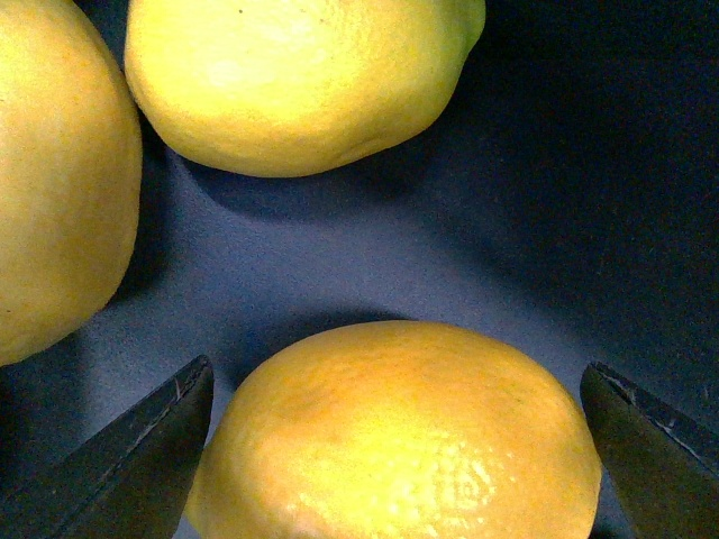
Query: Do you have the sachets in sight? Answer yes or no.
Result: no
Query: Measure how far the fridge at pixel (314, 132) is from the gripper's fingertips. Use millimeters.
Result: can't see any fridge
